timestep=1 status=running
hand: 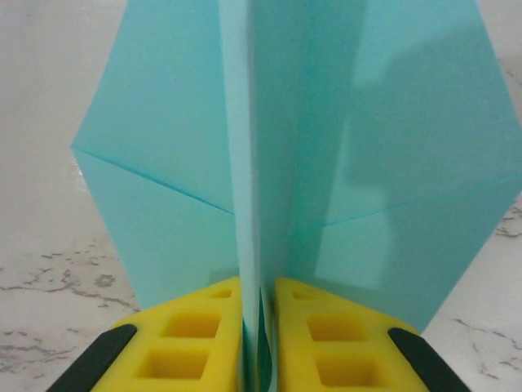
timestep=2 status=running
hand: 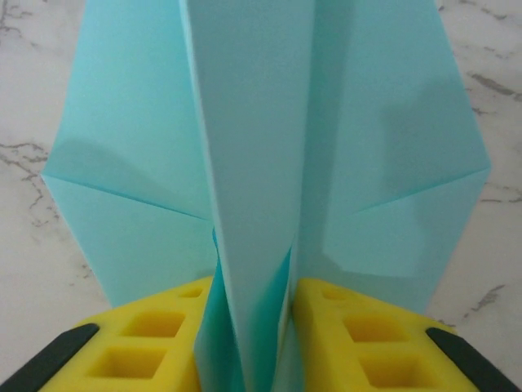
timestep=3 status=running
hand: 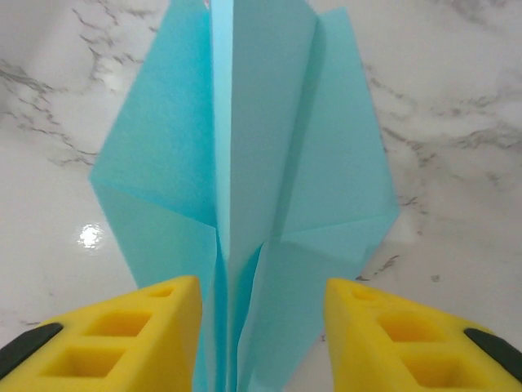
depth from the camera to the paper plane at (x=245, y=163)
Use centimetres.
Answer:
Roughly 11.7 centimeters.
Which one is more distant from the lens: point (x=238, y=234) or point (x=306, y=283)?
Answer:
That would be point (x=306, y=283).
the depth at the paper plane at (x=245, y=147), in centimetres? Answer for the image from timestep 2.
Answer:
7.9 centimeters or so.
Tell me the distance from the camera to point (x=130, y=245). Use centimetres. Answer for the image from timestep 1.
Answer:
About 9.2 centimeters from the camera.
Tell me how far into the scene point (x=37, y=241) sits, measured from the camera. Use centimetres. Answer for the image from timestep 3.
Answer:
Approximately 14.5 centimeters.
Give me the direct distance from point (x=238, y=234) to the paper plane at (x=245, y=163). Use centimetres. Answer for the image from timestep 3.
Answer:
That's roughly 2.7 centimeters.
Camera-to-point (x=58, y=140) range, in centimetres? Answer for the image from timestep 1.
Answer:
That's 8.9 centimeters.
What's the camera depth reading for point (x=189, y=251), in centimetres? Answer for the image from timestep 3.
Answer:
Roughly 12.5 centimeters.
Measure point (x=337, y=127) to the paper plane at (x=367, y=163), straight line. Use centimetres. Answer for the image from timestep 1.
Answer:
About 1.3 centimeters, straight-line.
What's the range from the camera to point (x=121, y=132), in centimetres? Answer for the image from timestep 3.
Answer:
It's 11.5 centimeters away.
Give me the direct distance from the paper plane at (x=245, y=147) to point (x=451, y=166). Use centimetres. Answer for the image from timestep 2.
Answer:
Close to 5.9 centimeters.
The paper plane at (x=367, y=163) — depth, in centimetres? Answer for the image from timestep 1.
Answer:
8.9 centimeters, roughly.
